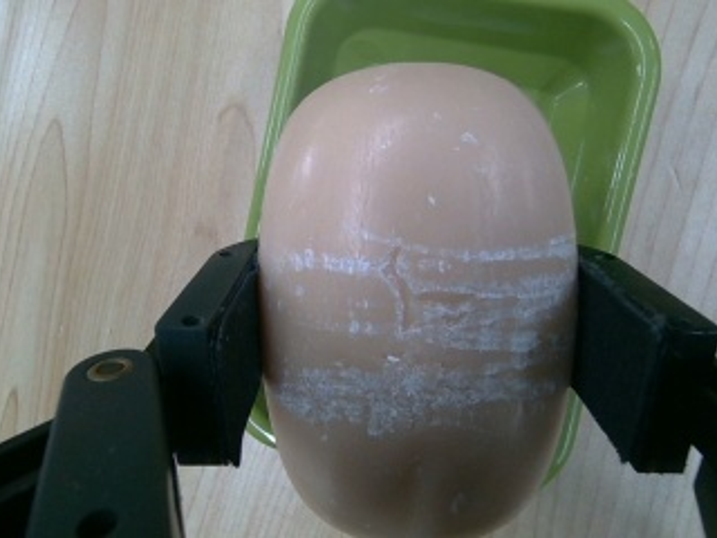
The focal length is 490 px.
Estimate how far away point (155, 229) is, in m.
0.164
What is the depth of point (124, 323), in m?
0.167
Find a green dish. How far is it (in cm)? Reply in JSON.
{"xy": [572, 48], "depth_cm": 12.4}
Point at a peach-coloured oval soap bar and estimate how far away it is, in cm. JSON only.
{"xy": [417, 247], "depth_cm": 6.9}
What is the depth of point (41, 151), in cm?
16.7
